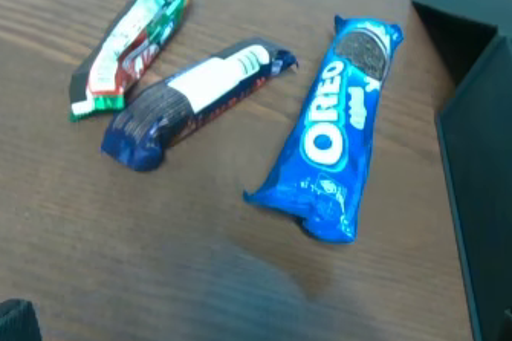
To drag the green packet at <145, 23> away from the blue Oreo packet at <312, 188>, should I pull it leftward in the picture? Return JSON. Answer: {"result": "yes"}
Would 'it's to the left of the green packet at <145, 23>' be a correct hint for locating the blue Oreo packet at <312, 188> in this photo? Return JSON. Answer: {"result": "no"}
